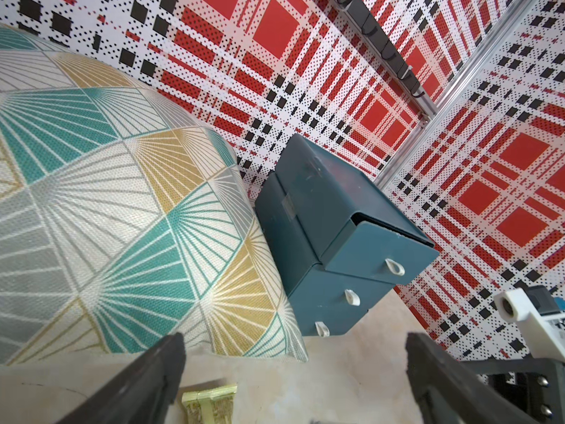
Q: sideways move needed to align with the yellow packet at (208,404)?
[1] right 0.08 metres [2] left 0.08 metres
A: [2]
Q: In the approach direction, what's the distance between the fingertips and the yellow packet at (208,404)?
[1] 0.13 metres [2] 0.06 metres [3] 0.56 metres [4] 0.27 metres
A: [2]
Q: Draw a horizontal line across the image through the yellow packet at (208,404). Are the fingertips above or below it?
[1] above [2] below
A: [1]
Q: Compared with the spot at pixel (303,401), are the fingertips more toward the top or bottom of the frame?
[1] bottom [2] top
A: [2]
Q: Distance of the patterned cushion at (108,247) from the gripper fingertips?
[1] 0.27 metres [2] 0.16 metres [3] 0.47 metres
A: [2]
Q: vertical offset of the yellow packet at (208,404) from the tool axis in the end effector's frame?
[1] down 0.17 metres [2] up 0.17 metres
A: [1]
